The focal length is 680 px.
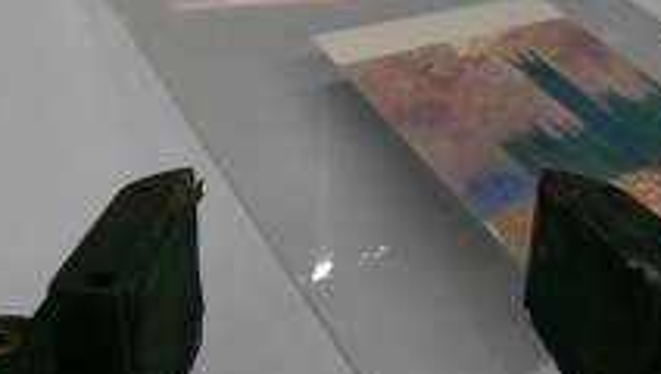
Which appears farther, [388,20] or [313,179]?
[388,20]

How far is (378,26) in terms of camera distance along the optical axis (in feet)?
1.12

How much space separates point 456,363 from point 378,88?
0.13 m

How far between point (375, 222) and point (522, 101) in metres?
0.10

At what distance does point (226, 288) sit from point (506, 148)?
0.14 meters

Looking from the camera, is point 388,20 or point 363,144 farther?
point 388,20

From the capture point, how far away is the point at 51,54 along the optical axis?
0.922 ft

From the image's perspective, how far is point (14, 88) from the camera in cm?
26.6

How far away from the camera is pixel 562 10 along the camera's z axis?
0.38 metres

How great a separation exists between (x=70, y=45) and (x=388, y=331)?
0.583ft

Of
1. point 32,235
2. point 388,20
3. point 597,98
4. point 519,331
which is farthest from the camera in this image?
point 388,20

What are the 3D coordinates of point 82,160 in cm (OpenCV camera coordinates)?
(-9.3, -1.0, 25.3)

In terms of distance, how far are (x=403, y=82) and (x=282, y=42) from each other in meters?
0.06

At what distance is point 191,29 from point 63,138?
0.275 feet

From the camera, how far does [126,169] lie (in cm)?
25.5

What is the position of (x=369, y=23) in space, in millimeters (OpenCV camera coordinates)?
(19, -81, 341)

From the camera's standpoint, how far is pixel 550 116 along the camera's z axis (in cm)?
31.2

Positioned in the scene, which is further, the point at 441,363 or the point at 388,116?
the point at 388,116

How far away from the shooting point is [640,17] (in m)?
0.37

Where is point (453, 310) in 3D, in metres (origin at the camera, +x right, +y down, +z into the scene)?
(0.046, 0.046, 0.252)

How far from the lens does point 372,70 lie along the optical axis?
1.046 feet

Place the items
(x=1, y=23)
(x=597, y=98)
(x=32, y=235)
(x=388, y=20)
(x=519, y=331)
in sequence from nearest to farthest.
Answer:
(x=32, y=235)
(x=519, y=331)
(x=1, y=23)
(x=597, y=98)
(x=388, y=20)

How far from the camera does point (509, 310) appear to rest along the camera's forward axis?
0.26m
